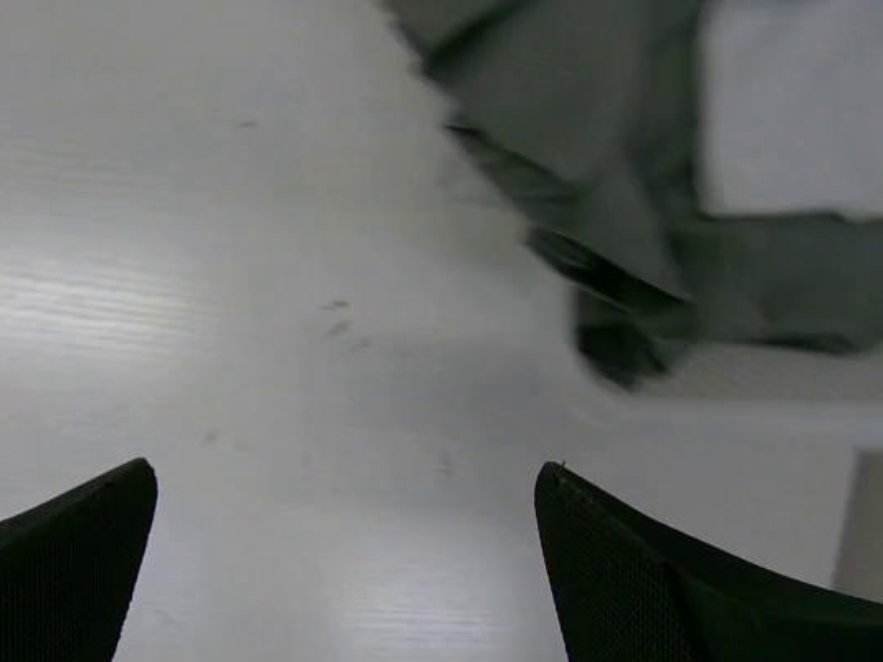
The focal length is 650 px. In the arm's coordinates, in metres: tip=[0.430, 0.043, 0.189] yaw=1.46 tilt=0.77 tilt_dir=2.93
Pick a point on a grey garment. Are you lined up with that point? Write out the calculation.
Grey garment: at (572, 91)
Spot straight below the gripper: (325, 395)
Gap right in the picture ≈ 0.070 m
Gap up in the picture ≈ 0.103 m
Picture right, in the arm's axes = (cos(yaw), sin(yaw)) = (cos(1.46), sin(1.46)) = (0.111, 0.994)
Picture up, in the arm's axes = (-sin(yaw), cos(yaw)) = (-0.994, 0.111)
Move = gap right · picture right + gap up · picture up = 0.070 · (0.111, 0.994) + 0.103 · (-0.994, 0.111) = (-0.095, 0.081) m
Goal = tip + move = (0.430, 0.043) + (-0.095, 0.081) = (0.335, 0.124) m
Distance to move = √((-0.095)² + 0.081²) = 0.125 m
Lined up (within 0.02 m)? 0.125 ≥ 0.02, so no
